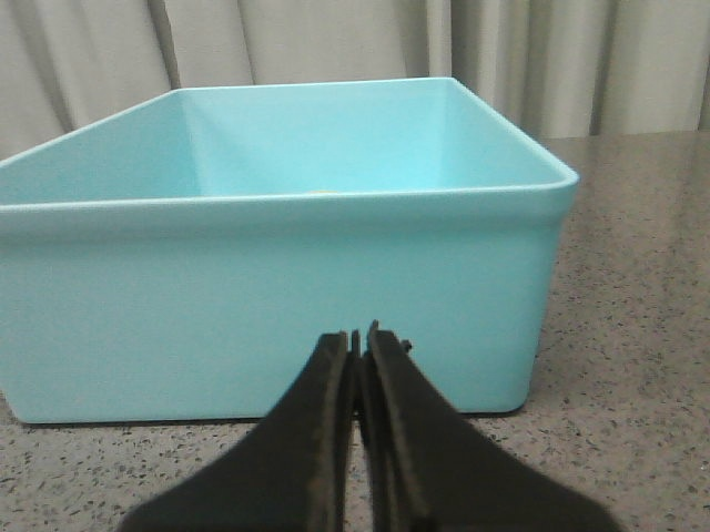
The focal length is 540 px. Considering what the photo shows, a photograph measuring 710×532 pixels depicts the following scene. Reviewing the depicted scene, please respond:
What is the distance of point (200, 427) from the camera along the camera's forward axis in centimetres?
22.9

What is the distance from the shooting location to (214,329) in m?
0.205

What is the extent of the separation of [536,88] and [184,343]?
60.6 cm

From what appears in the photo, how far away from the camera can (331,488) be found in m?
0.068

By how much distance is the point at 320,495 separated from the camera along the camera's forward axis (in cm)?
6.1

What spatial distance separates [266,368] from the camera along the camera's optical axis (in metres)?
0.213

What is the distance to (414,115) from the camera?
0.472 meters

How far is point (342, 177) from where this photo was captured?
49.4 centimetres

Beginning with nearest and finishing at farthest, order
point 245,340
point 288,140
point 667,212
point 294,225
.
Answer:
point 294,225, point 245,340, point 667,212, point 288,140

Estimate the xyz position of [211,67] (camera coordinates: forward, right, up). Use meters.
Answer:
(0.629, -0.166, 0.201)

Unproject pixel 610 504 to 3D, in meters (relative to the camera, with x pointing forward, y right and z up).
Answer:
(0.185, 0.086, -0.089)

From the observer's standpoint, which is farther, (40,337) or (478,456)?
(40,337)

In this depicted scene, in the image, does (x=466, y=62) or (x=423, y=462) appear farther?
(x=466, y=62)

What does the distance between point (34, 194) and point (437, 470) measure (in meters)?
0.251

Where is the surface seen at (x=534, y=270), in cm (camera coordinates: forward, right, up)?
(19.2, 6.3, -1.0)

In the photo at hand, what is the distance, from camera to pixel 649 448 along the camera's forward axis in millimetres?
207

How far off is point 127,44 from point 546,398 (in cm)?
58.0

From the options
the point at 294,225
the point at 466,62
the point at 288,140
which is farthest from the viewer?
the point at 466,62

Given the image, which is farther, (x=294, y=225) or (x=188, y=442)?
(x=188, y=442)

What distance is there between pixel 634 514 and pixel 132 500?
0.566 ft

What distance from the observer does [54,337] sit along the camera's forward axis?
208mm

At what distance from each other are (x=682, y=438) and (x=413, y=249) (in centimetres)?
13.0

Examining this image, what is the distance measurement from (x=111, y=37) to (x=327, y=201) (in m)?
0.542
